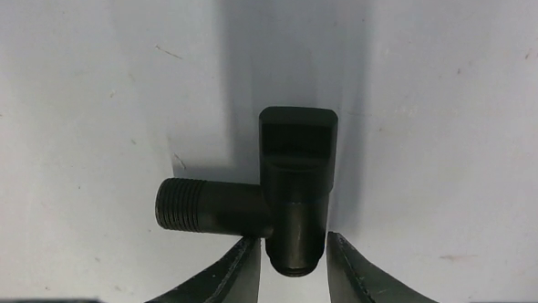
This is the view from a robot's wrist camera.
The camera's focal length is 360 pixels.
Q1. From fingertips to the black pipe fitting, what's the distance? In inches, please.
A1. The distance separating the black pipe fitting from the fingertips is 1.3 in.

